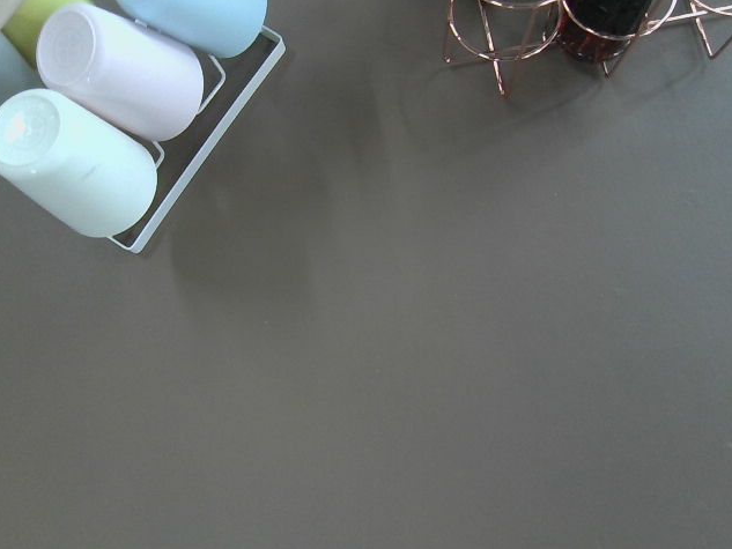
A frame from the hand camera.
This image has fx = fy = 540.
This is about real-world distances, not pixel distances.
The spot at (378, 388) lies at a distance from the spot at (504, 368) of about 9.8cm.
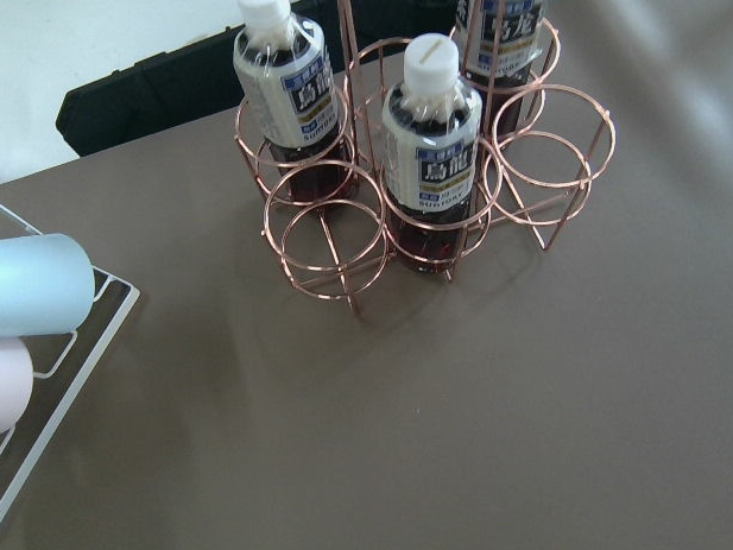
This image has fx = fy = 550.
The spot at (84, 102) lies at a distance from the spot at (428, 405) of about 43.7cm.
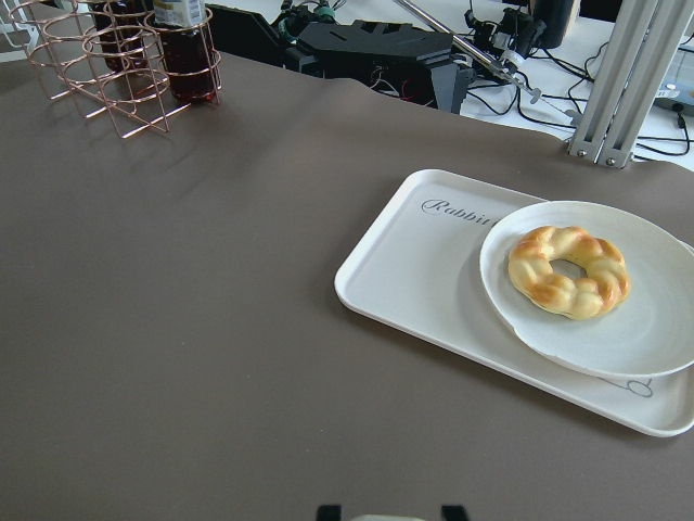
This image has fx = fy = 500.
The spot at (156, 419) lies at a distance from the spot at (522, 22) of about 86.0cm.
